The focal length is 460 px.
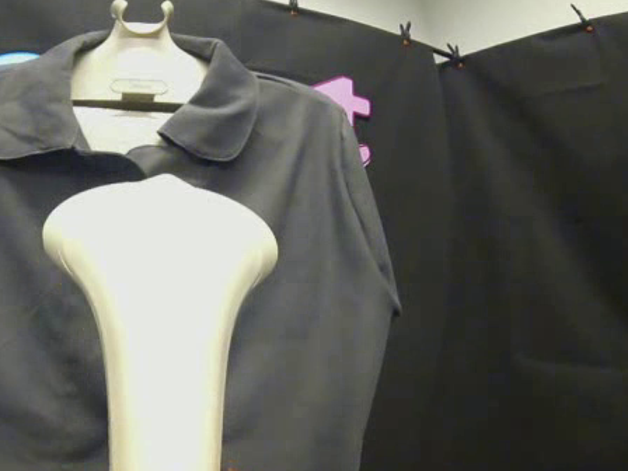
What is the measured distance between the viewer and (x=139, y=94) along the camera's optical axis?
0.37m

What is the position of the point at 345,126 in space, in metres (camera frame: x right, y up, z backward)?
(0.036, 0.123, -0.449)

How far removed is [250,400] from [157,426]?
0.25 meters

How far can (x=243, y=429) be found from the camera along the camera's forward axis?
33.7 centimetres

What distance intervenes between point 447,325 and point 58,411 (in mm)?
1125

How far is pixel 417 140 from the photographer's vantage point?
4.240 ft

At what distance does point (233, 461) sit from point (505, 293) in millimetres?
1009

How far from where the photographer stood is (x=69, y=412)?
28.2cm

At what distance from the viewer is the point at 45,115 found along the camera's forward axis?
0.31 meters

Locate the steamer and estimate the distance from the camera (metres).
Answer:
[161,356], 0.127 metres

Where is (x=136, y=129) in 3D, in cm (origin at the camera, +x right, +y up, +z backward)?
(-14.3, 10.6, -35.9)

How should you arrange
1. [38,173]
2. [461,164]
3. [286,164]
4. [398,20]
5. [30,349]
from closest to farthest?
1. [30,349]
2. [38,173]
3. [286,164]
4. [461,164]
5. [398,20]

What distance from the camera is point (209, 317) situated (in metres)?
0.14

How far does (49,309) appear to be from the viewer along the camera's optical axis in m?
0.29

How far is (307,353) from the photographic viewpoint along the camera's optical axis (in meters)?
0.37

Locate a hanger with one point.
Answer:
(140, 55)

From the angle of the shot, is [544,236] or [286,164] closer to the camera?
[286,164]

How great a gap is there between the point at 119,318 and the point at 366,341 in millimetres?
269

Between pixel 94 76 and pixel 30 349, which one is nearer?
pixel 30 349
